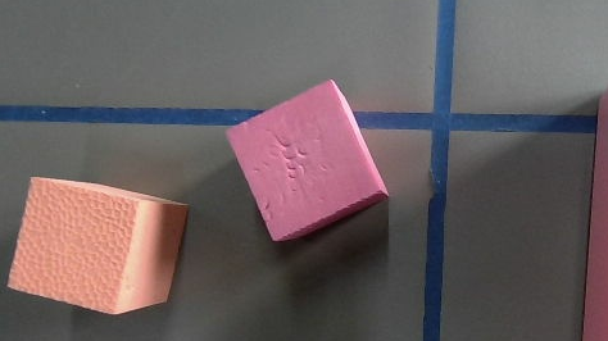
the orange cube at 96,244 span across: 8.4 centimetres.
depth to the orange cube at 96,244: 30.2 centimetres.
